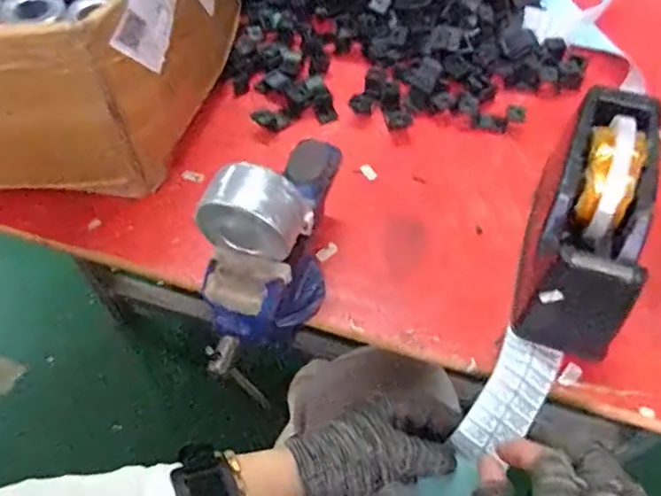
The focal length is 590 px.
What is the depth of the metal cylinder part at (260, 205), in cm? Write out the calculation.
Endpoints: (199, 198), (312, 223)
Actual span ≈ 7.4 cm
Span in the image = √((312 - 199)² + (223 - 198)²) = 116 px
Distance from the camera = focal length × actual span / span in the image = 590 × 7.4 / 116 = 37.6 cm
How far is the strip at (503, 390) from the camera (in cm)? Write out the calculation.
Endpoints: (536, 343), (473, 462)
Actual span ≈ 9.6 cm
Span in the image = √((536 - 473)² + (462 - 343)²) = 135 px
Distance from the camera = focal length × actual span / span in the image = 590 × 9.6 / 135 = 42.0 cm
